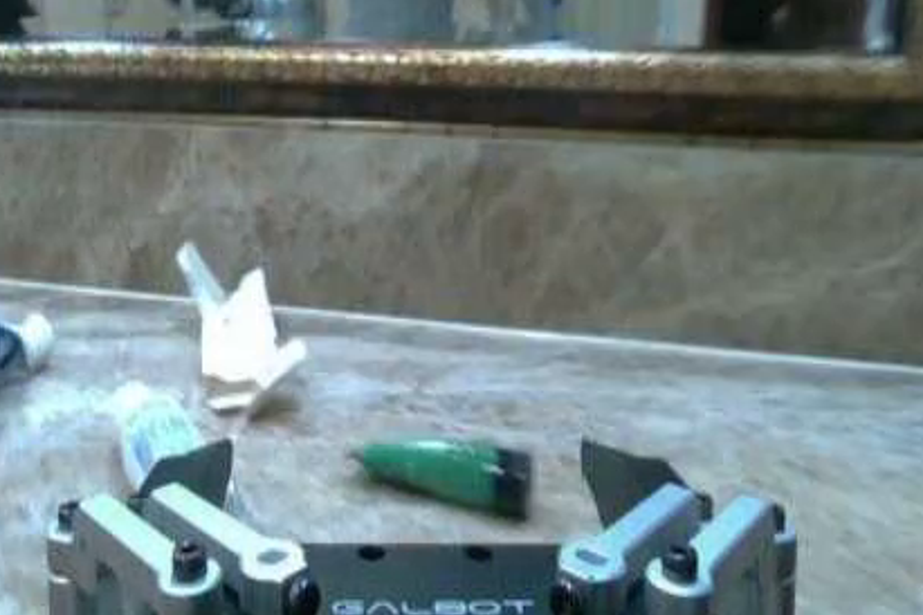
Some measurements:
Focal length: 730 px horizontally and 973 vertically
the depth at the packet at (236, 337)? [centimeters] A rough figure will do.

The distance from the camera to the packet at (236, 337) is 54 centimeters.

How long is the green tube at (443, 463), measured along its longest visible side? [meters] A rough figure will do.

The physical length of the green tube at (443, 463) comes to roughly 0.09 meters.

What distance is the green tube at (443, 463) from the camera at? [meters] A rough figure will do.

The distance between the lens and the green tube at (443, 463) is 0.39 meters.

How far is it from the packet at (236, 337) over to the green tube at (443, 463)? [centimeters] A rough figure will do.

The distance from the packet at (236, 337) to the green tube at (443, 463) is 20 centimeters.

